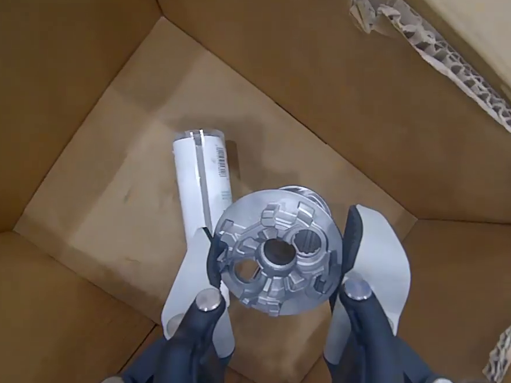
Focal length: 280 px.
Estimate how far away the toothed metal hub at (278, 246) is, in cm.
11.4
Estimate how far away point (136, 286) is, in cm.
24.1
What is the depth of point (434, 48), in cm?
10.5
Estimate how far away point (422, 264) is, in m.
0.232
